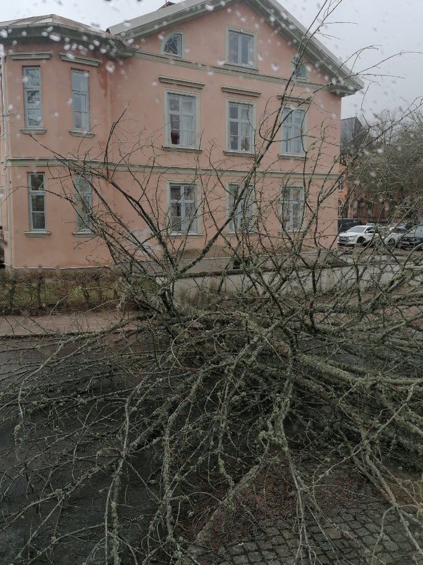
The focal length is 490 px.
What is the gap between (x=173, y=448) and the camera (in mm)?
3320

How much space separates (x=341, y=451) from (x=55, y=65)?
44.6 feet

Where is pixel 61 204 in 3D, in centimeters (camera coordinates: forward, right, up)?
(1431, -437, 227)

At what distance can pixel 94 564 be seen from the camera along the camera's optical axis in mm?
3021

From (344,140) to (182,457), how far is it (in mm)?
4792

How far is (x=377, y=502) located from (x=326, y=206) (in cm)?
314

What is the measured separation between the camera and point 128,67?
1490cm

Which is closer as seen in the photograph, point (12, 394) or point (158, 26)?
point (12, 394)

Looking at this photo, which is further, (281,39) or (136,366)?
(281,39)

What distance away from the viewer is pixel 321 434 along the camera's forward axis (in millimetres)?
3933

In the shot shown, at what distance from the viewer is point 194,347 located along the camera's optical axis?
4367 millimetres

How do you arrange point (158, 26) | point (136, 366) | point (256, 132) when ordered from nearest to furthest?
point (136, 366)
point (256, 132)
point (158, 26)

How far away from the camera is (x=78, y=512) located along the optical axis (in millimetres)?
3484

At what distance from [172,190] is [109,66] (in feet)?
13.8

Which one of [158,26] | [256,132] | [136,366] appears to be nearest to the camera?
[136,366]

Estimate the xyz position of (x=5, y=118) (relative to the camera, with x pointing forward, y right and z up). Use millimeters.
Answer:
(13908, -5887, 4676)

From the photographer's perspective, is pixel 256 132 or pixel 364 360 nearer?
pixel 364 360

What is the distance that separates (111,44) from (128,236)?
1144cm

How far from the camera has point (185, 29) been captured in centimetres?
1538

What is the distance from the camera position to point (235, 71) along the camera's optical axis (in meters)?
16.5

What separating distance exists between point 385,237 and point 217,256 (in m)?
1.91

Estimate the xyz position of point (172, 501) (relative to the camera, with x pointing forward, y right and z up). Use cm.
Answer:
(349, -27, -153)

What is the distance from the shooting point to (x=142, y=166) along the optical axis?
46.1 feet
